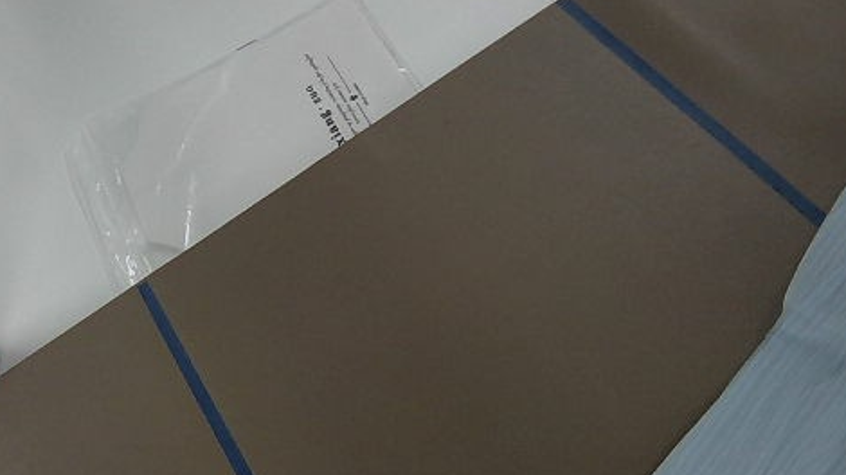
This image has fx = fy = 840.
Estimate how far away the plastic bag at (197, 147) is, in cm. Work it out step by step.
Real span ~ 34.4 cm
Opposite edges: (90, 217), (378, 30)
Span in the image = sqrt((378 - 90)**2 + (217 - 30)**2) = 343 px
Distance = focal length * real span / span in the image = 840 * 34.4 / 343 = 84.2 cm
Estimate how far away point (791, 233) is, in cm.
53.3
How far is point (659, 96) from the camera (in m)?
0.600
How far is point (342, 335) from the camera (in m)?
0.593
